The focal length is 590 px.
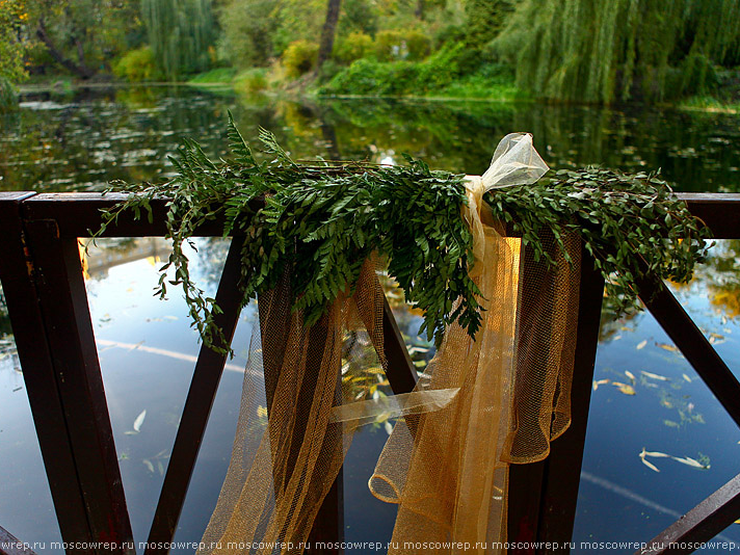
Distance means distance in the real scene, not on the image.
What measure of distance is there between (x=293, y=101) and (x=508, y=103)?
482 centimetres

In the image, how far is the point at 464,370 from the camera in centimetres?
100

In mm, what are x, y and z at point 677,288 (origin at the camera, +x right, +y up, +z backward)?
(2002, -71, -3795)

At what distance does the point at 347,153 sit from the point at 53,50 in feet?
14.4

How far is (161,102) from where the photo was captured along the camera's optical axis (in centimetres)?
1114

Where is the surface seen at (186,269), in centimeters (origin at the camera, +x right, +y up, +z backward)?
(-28, 1, -89)

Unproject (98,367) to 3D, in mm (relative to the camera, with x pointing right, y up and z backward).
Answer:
(-543, -180, -1174)

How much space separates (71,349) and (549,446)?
0.90 meters

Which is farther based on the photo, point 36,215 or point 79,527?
point 79,527

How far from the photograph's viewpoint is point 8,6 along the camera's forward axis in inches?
229

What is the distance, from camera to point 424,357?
3015 mm

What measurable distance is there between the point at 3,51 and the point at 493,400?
6930 mm

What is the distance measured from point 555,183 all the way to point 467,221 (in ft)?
0.57

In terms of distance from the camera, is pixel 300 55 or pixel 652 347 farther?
pixel 300 55

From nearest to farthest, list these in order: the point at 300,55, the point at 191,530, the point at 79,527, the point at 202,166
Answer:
1. the point at 202,166
2. the point at 79,527
3. the point at 191,530
4. the point at 300,55

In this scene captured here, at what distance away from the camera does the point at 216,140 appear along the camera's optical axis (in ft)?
26.2

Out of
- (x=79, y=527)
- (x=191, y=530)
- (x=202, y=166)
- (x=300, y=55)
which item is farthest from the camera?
(x=300, y=55)

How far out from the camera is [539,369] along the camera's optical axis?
1.02 m

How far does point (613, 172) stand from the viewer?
0.99m

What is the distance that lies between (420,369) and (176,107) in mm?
9244

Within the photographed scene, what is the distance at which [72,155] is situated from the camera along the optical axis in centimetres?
701

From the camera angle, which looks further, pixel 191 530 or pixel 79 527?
pixel 191 530

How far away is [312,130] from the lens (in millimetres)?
8977
